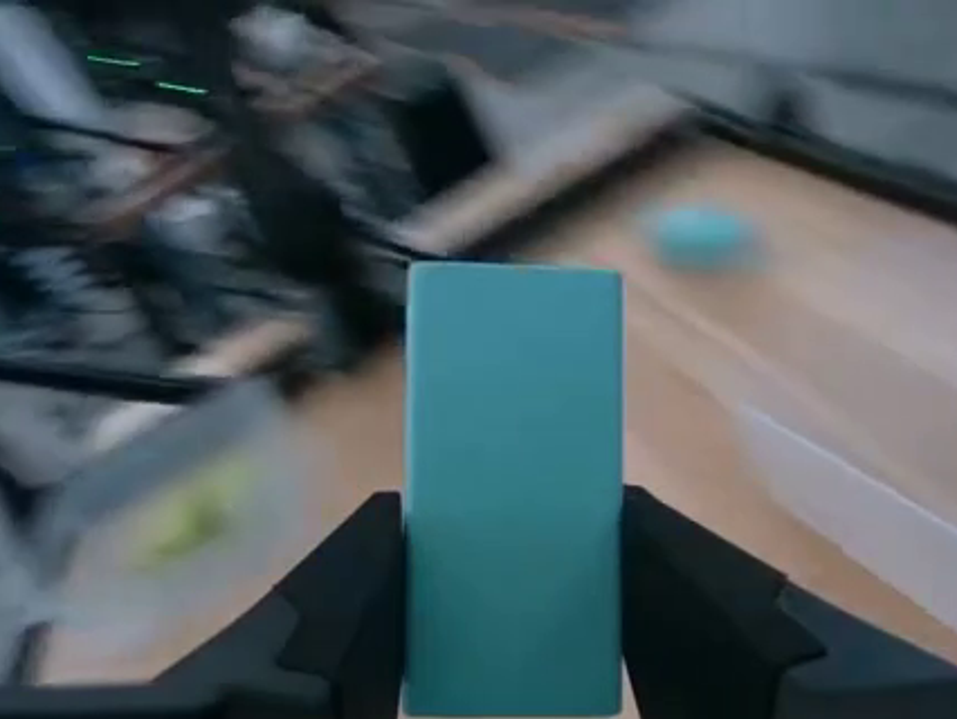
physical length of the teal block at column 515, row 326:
6 cm
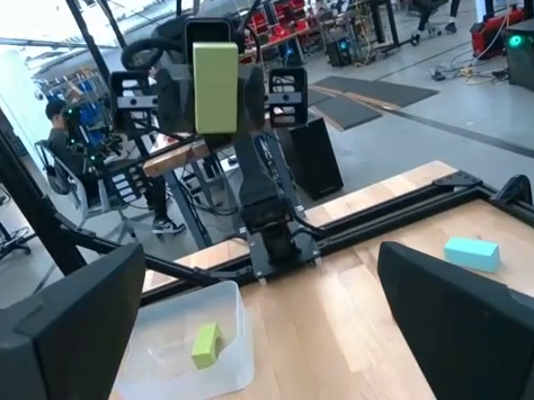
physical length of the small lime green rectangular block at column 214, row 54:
6 cm
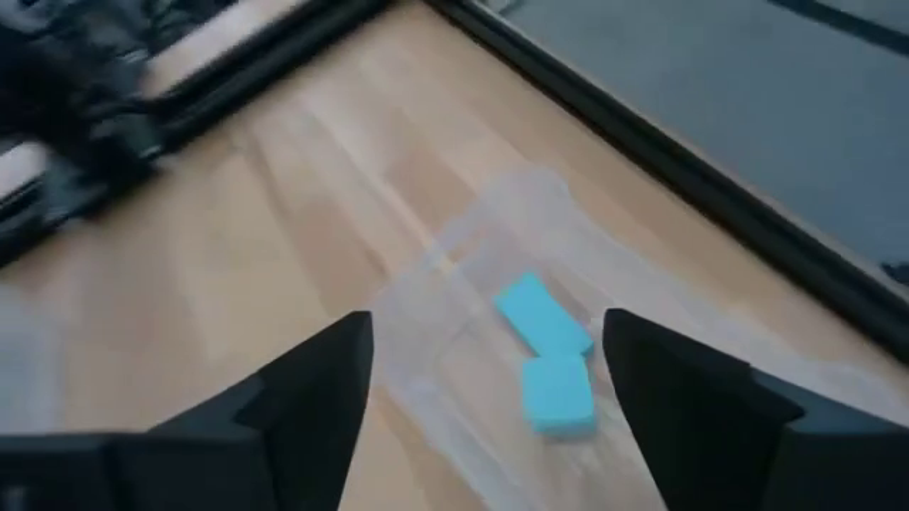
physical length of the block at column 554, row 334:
6 cm
